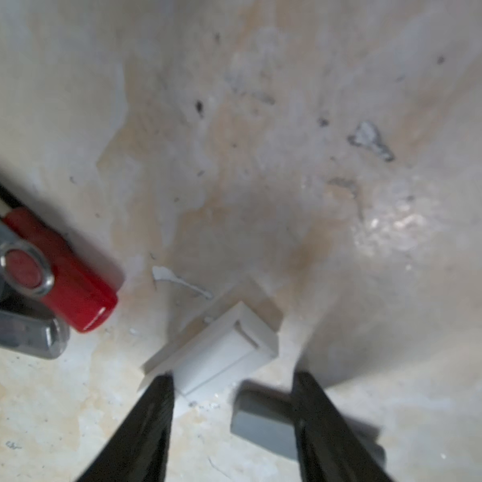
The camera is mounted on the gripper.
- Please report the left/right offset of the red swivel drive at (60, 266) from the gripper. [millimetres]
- left 48 mm
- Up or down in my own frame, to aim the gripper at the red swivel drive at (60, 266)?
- up
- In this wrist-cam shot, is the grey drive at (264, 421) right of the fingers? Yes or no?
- yes
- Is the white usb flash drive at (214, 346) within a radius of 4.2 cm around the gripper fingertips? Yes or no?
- yes
